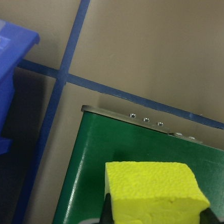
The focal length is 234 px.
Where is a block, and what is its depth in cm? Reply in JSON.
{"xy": [155, 202], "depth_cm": 13.2}
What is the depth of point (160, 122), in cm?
28.5
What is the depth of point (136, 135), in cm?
21.3
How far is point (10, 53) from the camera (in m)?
0.184
